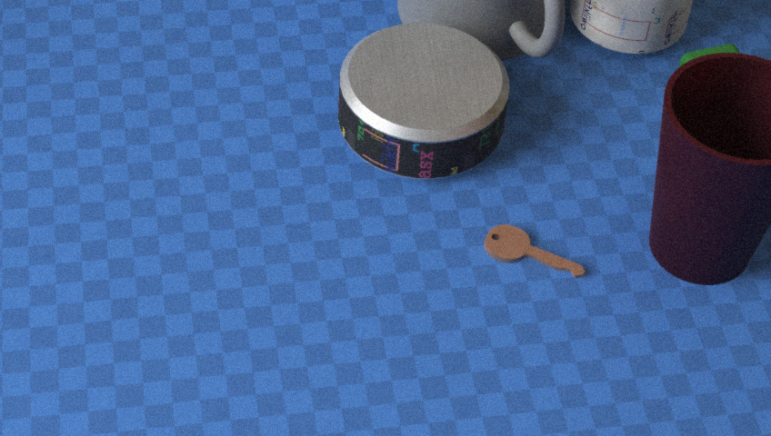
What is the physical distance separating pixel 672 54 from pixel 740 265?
159mm

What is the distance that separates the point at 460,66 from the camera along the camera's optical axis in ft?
2.551

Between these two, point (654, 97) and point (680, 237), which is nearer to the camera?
point (680, 237)

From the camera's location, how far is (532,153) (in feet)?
2.588

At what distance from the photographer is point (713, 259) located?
720 millimetres

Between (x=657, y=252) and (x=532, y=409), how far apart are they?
0.358ft

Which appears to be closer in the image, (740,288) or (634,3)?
(740,288)

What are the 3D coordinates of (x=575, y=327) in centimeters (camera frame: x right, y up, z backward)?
(8.8, -5.1, -71.7)

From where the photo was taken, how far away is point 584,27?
2.751 feet

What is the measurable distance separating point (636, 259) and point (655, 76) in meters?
0.130

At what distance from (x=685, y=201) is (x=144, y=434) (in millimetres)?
260

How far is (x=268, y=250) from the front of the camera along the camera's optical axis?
0.738m

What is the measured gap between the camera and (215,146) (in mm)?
781

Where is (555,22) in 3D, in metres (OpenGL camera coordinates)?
(0.085, 0.097, -0.772)

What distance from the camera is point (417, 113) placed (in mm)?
754

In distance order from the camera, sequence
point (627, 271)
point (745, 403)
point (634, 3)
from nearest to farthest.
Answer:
point (745, 403)
point (627, 271)
point (634, 3)

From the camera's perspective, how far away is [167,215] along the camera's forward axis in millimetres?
749
